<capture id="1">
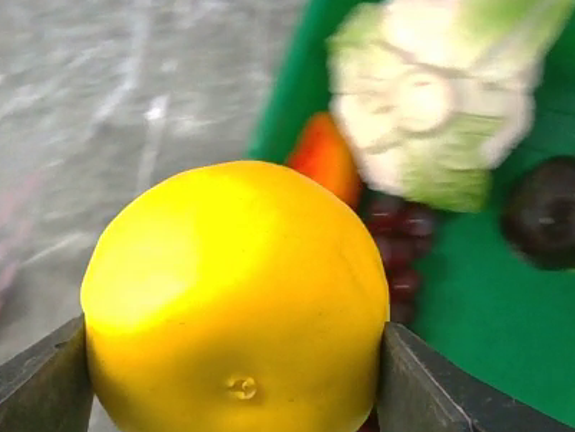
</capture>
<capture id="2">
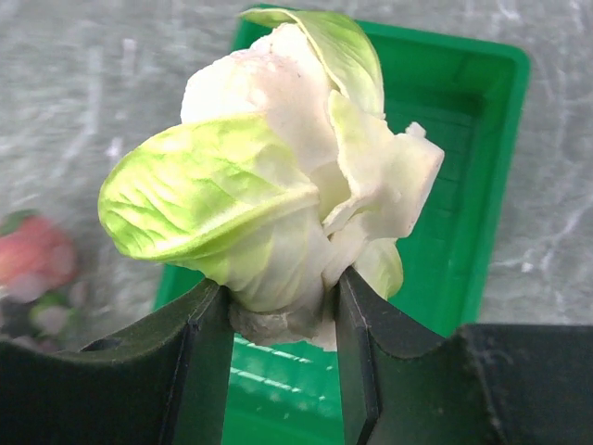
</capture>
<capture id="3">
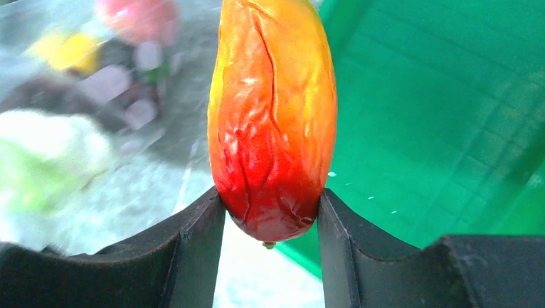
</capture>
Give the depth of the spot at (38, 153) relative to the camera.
0.222 m
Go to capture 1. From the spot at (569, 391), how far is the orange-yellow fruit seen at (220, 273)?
0.316 m
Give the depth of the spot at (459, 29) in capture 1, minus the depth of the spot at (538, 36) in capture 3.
0.082 m
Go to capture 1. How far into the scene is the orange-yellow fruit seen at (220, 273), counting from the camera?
0.123 m
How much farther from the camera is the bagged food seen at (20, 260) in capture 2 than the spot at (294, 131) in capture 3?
0.234 m
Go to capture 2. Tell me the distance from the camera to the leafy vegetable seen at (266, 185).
0.106 m
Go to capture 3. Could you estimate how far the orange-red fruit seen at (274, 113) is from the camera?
0.111 m
